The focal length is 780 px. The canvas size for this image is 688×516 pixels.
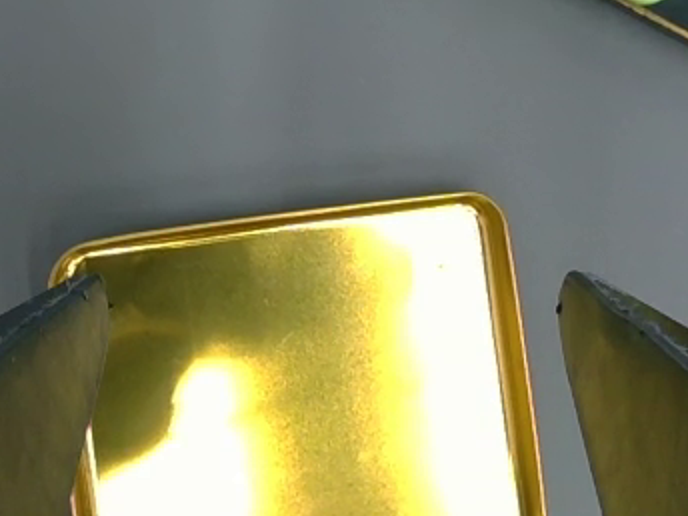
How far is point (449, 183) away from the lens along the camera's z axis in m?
0.318

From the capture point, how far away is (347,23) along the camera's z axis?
30.3cm

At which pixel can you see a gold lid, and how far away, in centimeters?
(297, 433), 30.8 centimeters

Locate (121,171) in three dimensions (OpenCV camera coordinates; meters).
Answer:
(-0.083, -0.032, 0.287)

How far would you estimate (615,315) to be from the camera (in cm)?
12.2

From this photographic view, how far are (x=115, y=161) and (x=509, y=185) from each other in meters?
0.158

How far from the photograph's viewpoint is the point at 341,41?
0.996 ft

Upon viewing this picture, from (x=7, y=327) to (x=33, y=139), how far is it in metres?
0.185

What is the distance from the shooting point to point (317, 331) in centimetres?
30.7

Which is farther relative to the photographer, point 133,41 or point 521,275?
point 521,275

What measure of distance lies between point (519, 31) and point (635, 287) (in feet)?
0.396

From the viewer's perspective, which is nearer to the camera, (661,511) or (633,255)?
(661,511)

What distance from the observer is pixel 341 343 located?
1.016ft

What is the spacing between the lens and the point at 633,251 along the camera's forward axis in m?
0.340

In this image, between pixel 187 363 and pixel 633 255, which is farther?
pixel 633 255

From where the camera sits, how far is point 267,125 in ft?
0.979

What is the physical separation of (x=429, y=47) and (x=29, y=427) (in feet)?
0.790

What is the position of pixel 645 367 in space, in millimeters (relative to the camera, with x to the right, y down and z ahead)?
(42, 15, 110)
